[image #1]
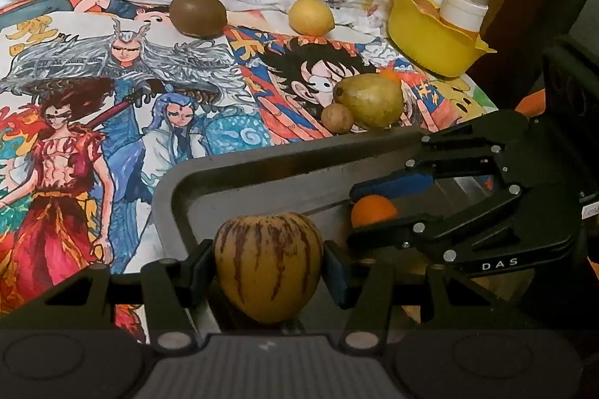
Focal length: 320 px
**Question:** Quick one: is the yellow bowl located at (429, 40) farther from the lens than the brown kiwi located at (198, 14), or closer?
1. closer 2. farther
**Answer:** 2. farther

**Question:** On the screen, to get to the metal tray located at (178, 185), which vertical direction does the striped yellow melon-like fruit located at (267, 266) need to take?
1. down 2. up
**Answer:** 2. up

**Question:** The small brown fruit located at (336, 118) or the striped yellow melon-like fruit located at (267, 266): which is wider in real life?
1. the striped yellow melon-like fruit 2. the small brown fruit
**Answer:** 1. the striped yellow melon-like fruit

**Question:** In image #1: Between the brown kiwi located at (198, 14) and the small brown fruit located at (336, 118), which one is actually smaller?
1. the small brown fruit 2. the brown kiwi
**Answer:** 1. the small brown fruit

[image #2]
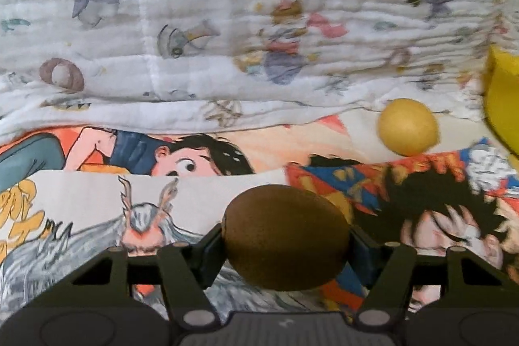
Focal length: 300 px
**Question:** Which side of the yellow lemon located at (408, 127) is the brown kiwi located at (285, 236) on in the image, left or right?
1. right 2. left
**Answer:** 2. left

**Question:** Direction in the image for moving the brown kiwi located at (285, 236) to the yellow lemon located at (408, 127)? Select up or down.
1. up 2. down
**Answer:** 1. up

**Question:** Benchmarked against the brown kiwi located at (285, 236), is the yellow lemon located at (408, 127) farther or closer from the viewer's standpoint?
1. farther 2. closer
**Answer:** 1. farther

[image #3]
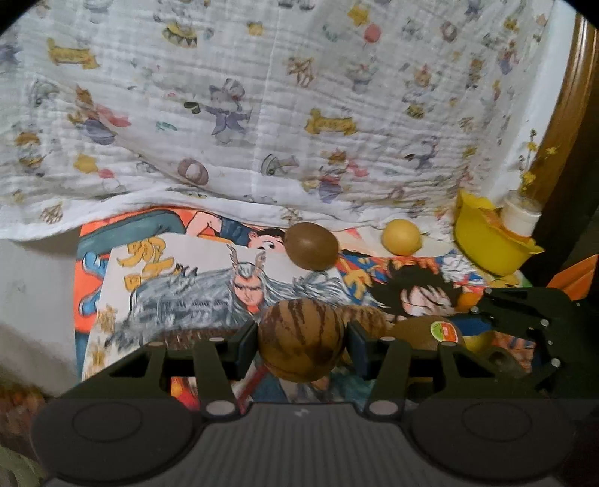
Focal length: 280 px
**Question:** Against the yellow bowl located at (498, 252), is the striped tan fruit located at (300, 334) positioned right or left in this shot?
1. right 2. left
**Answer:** 2. left

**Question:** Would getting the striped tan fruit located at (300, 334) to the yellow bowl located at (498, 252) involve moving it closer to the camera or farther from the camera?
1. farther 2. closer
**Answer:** 1. farther

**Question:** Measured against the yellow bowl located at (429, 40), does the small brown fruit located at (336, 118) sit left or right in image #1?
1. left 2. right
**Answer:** 1. left

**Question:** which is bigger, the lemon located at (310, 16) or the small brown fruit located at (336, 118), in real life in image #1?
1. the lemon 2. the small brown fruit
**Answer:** 1. the lemon

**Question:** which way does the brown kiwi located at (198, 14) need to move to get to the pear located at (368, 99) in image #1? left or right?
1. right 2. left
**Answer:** 1. right

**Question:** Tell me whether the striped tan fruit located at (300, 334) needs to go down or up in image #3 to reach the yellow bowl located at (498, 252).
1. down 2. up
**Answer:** 2. up

